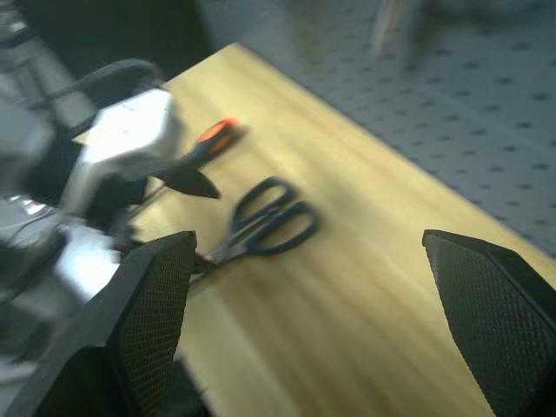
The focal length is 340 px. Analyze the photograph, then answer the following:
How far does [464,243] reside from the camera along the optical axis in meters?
0.09

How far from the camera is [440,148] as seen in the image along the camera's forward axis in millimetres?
306

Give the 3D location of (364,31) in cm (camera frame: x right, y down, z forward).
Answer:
(7.9, -15.1, 29.3)

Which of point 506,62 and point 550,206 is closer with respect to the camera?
point 506,62

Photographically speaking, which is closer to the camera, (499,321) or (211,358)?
(499,321)

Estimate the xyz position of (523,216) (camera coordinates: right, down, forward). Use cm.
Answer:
(20.6, 0.8, 27.8)

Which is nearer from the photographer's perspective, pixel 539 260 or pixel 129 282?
pixel 129 282

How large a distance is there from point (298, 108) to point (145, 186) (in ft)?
0.84

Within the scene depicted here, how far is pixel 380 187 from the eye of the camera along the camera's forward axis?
0.35 m

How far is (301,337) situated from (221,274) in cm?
9.6

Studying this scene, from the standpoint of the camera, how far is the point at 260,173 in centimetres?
38.6

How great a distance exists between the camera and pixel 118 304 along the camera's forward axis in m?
0.07

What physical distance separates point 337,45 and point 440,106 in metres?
0.12

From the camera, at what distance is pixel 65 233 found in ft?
3.94

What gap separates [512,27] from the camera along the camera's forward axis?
0.20m

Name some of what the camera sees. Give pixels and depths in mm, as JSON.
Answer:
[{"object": "scissors", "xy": [265, 228], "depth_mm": 344}]

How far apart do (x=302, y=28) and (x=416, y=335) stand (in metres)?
0.32

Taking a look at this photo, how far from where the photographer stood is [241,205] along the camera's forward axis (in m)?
0.37
